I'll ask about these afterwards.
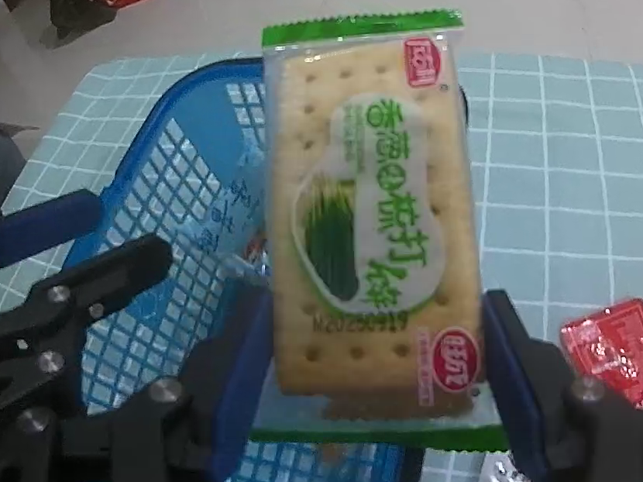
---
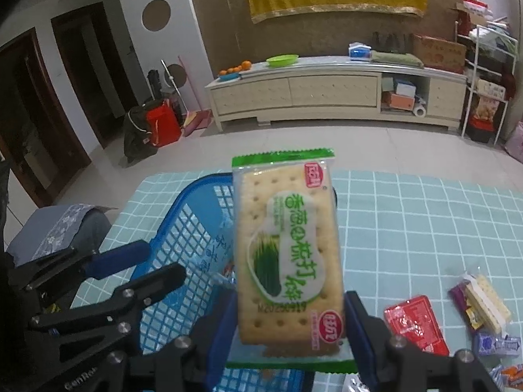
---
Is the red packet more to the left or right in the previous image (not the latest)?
Right
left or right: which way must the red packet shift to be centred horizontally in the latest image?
Left
